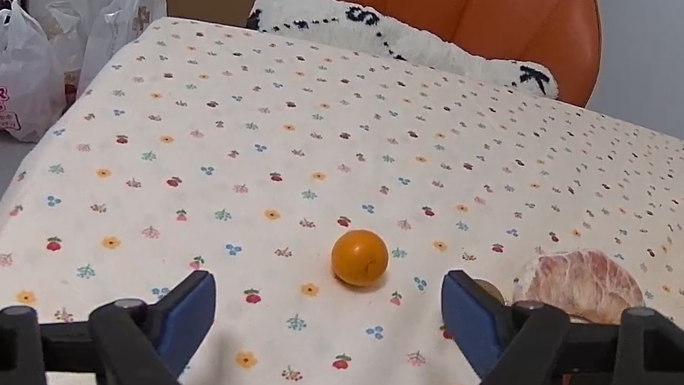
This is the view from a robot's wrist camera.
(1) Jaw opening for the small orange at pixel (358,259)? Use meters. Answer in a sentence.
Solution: From the image, the width of the small orange at pixel (358,259) is estimated at 0.026 m.
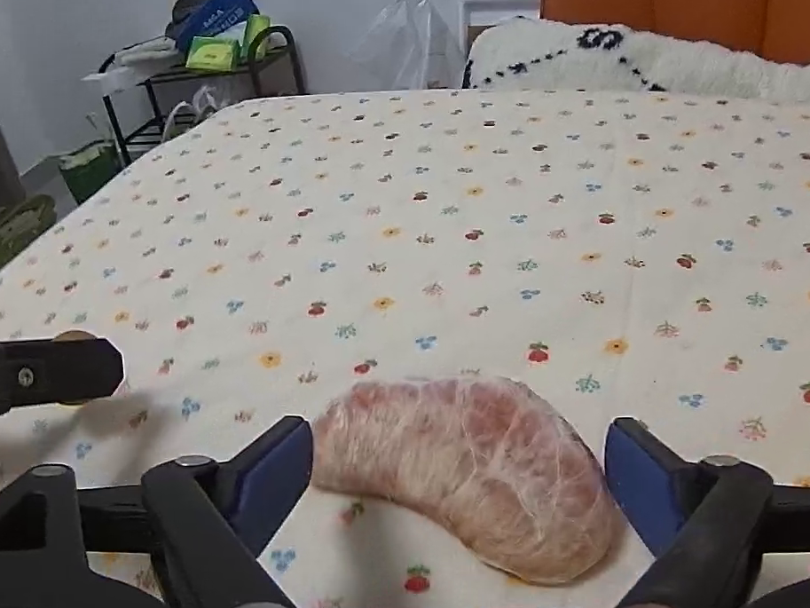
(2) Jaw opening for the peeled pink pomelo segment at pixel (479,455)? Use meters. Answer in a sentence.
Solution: From the image, the width of the peeled pink pomelo segment at pixel (479,455) is estimated at 0.043 m.
